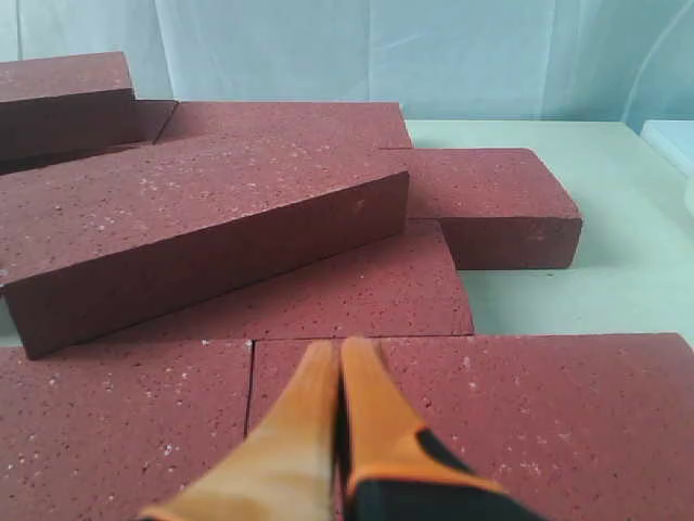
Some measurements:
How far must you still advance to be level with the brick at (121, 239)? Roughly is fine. Approximately 162 mm
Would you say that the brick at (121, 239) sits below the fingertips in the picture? No
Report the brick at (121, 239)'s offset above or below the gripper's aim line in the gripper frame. Down by 27 mm
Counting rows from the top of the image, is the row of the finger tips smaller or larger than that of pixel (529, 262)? Larger
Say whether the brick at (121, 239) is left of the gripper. Yes
